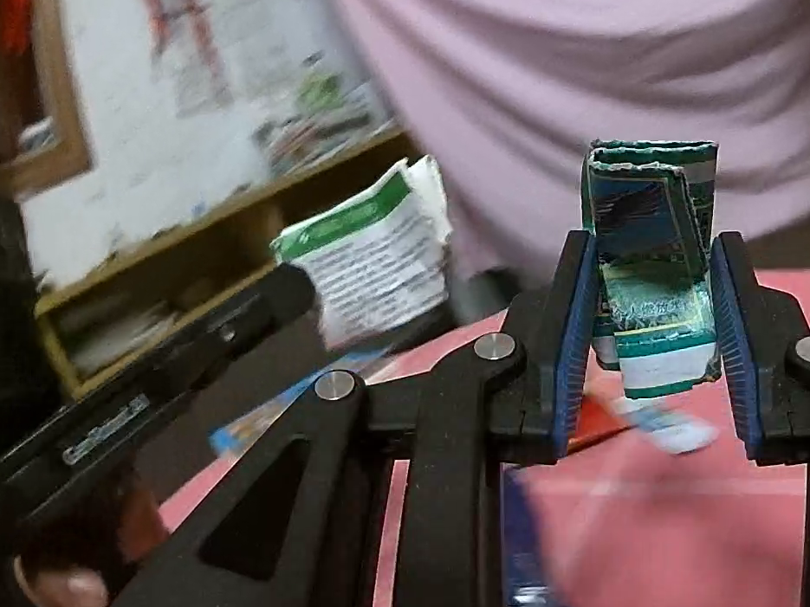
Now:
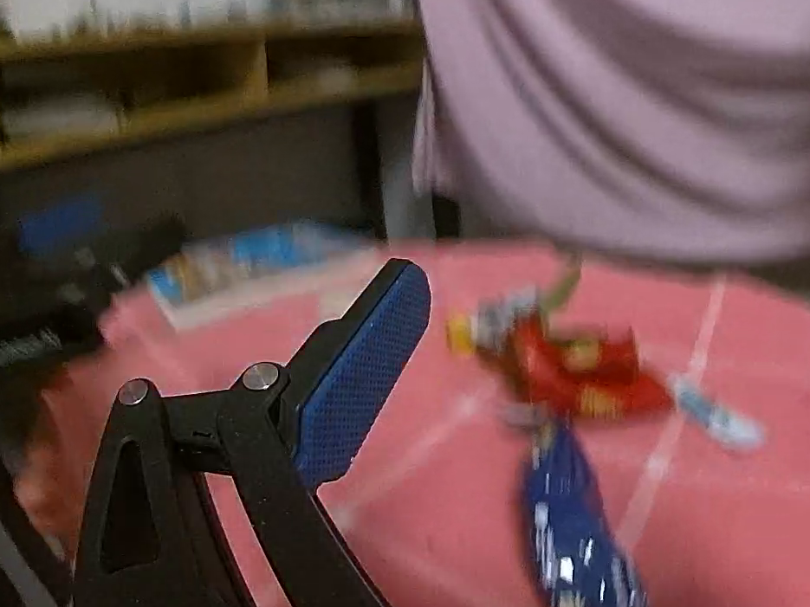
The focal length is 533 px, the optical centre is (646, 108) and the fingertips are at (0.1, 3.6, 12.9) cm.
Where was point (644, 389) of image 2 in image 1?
[594, 415]
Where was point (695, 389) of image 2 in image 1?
[648, 402]
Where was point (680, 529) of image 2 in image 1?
[615, 550]
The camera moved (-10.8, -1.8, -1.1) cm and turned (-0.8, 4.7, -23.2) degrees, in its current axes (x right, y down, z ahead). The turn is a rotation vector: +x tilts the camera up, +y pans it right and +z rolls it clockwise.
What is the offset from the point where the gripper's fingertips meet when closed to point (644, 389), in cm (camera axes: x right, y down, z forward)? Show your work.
Match in image 1: (594, 415)
Lens distortion: too large to triangulate
Estimated depth ≈ 25.0 cm
Right of the camera ≈ -0.1 cm
Down from the camera ≈ 14.6 cm
From the fingertips = (right, down, depth) - fingertips = (-0.1, 14.6, 25.0) - (0.1, 3.6, 12.9) = (-0.2, 11.0, 12.1) cm
Between the fingers? no
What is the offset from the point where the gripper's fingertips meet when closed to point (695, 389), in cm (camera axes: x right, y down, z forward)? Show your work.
Match in image 1: (648, 402)
Lens distortion: too large to triangulate
Estimated depth ≈ 27.5 cm
Right of the camera ≈ 2.8 cm
Down from the camera ≈ 16.1 cm
From the fingertips = (right, down, depth) - fingertips = (2.8, 16.1, 27.5) - (0.1, 3.6, 12.9) = (2.7, 12.5, 14.6) cm
Between the fingers? no
